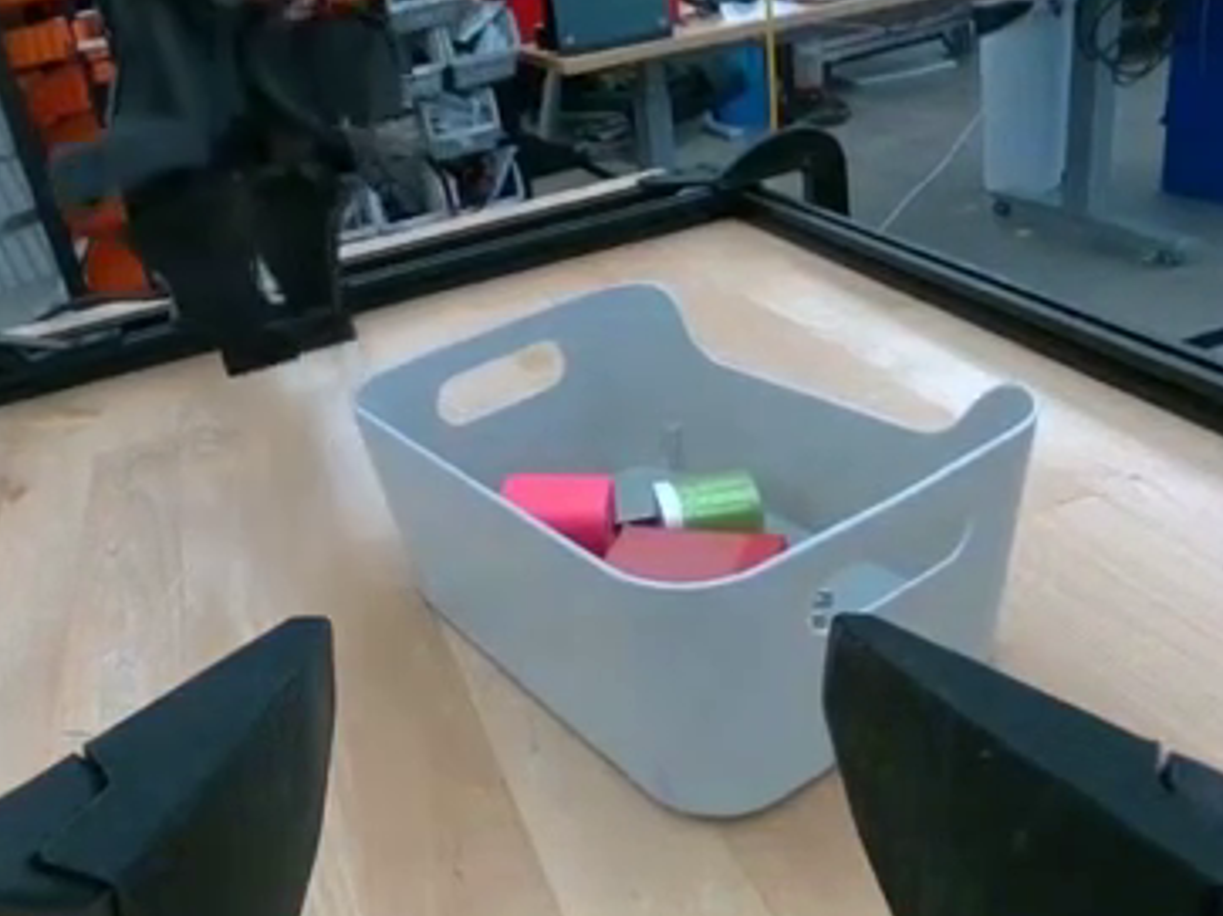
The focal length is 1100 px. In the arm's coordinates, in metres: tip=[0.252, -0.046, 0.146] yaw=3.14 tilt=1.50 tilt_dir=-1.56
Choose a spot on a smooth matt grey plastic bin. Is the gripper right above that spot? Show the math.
Smooth matt grey plastic bin: at (674, 667)
Going straight down, the gripper lands: below the picture
Gap right in the picture ≈ 0.020 m
Gap up in the picture ≈ 0.125 m
Picture right, in the arm's axes = (cos(yaw), sin(yaw)) = (cos(3.14), sin(3.14)) = (-1.000, 0.002)
Picture up, in the arm's axes = (-sin(yaw), cos(yaw)) = (-0.002, -1.000)
Move = gap right × picture right + gap up × picture up = 0.020 × (-1.000, 0.002) + 0.125 × (-0.002, -1.000) = (-0.020, -0.125) m
Goal = tip + move = (0.252, -0.046) + (-0.020, -0.125) = (0.232, -0.171) m
Length of the move = √((-0.020)² + (-0.125)²) = 0.127 m
Lined up (within 0.02 m)? 0.127 ≥ 0.02, so no
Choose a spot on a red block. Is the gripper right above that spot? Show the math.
Red block: at (569, 501)
Going straight down, the gripper lands: below the picture
Gap right in the picture ≈ 0.004 m
Gap up in the picture ≈ 0.258 m
Picture right, in the arm's axes = (cos(yaw), sin(yaw)) = (cos(3.14), sin(3.14)) = (-1.000, 0.002)
Picture up, in the arm's axes = (-sin(yaw), cos(yaw)) = (-0.002, -1.000)
Move = gap right × picture right + gap up × picture up = 0.004 × (-1.000, 0.002) + 0.258 × (-0.002, -1.000) = (-0.005, -0.258) m
Goal = tip + move = (0.252, -0.046) + (-0.005, -0.258) = (0.247, -0.304) m
Length of the move = √((-0.005)² + (-0.258)²) = 0.258 m
Lined up (within 0.02 m)? 0.258 ≥ 0.02, so no
